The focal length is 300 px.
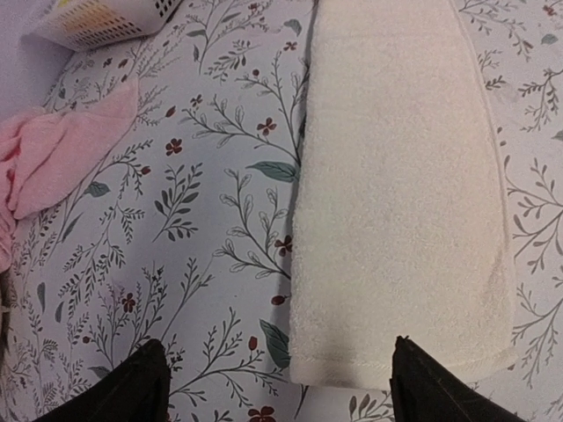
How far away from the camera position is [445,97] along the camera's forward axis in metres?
0.179

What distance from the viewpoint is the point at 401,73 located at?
0.638ft

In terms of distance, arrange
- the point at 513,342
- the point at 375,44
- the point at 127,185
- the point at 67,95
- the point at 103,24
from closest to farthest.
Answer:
the point at 513,342
the point at 375,44
the point at 127,185
the point at 103,24
the point at 67,95

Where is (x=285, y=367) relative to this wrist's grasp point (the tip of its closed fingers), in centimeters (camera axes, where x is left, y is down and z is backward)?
(-0.4, 4.2, -6.4)

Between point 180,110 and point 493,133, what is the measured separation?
246 mm

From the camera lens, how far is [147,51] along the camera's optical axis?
29.3 centimetres

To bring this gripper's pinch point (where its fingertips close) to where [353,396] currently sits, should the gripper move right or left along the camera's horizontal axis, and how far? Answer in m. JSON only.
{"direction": "right", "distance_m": 0.041}

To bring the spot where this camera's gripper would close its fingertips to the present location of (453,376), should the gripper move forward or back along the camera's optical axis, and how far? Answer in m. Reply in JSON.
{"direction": "back", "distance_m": 0.031}

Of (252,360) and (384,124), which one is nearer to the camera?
(252,360)

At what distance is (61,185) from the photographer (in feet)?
0.804

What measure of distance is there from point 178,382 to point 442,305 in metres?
0.174

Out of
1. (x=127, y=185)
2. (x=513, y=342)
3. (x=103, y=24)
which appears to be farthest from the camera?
(x=103, y=24)

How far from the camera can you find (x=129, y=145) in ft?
0.816

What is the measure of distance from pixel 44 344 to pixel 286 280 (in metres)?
0.259

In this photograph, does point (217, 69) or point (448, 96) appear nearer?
point (448, 96)

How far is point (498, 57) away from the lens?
176 mm

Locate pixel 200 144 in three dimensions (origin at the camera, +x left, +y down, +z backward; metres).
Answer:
(0.061, -0.048, -0.223)

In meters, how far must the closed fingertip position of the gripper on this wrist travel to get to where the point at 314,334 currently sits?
0.064

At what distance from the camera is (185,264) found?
19.6cm

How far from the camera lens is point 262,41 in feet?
0.794

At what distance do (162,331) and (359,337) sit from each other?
0.131 meters

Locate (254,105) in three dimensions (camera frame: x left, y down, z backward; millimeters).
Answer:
(18, -77, -220)

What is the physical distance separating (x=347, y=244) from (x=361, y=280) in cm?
2.2

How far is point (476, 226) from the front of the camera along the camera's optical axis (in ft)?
0.494

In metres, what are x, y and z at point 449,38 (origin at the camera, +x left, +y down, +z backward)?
(-0.140, -0.138, -0.192)

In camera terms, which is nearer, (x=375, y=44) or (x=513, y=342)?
(x=513, y=342)

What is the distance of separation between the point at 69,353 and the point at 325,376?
0.226m
